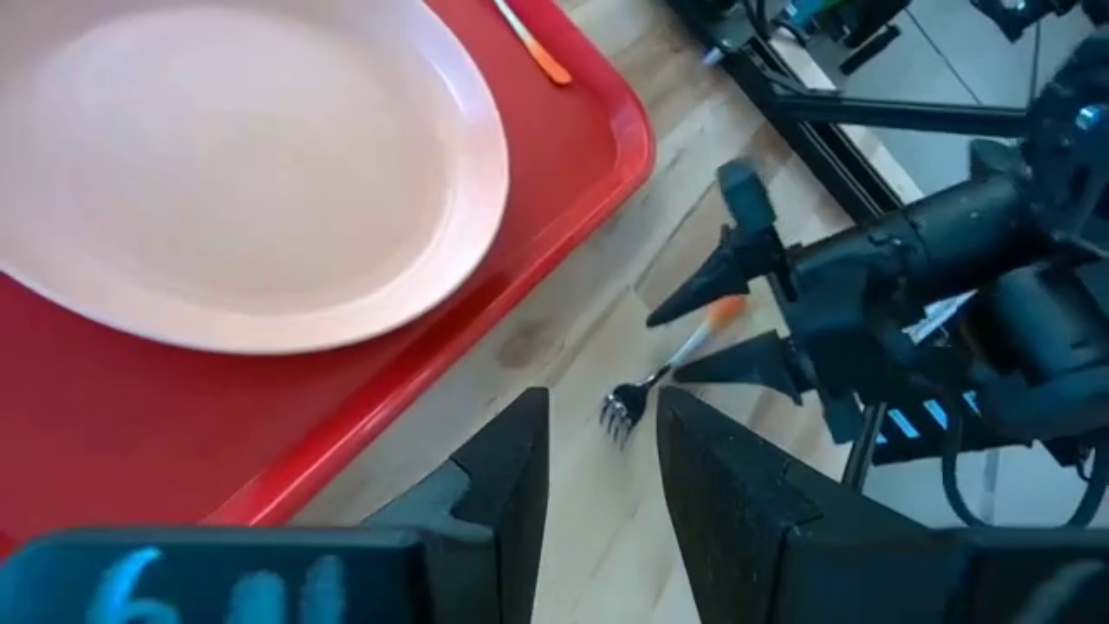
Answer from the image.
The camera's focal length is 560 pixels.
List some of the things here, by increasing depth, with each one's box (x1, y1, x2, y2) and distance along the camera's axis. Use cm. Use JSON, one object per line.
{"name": "red tray", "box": [0, 0, 653, 555], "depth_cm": 21.8}
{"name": "pink plate", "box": [0, 0, 508, 354], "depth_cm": 27.1}
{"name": "orange handled utensil", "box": [494, 0, 572, 85], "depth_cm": 43.0}

